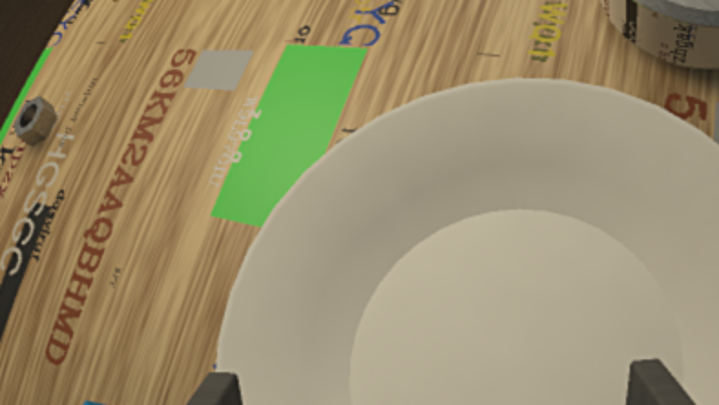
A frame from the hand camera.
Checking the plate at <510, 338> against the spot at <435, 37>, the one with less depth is the plate at <510, 338>.
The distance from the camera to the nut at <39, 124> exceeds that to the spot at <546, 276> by 135 mm.
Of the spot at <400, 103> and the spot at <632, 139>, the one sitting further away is the spot at <400, 103>.
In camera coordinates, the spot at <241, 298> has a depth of 210 mm.
